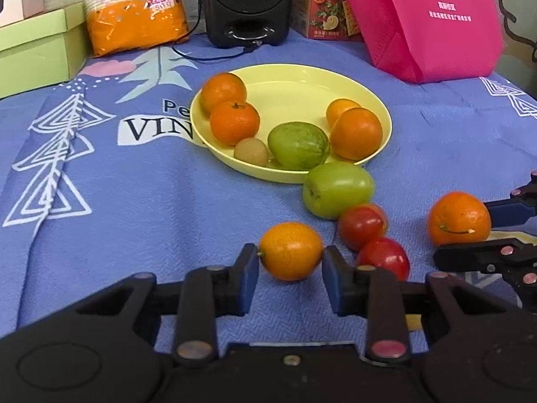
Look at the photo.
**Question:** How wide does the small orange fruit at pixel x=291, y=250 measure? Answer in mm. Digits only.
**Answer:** 29

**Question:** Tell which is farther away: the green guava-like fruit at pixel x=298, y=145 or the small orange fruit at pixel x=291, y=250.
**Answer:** green guava-like fruit

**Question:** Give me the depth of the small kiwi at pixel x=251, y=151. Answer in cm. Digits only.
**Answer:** 23.9

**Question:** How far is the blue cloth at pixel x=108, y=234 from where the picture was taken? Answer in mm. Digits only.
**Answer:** 181

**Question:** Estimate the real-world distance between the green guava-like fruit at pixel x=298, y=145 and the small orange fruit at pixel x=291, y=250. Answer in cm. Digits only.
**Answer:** 10.1

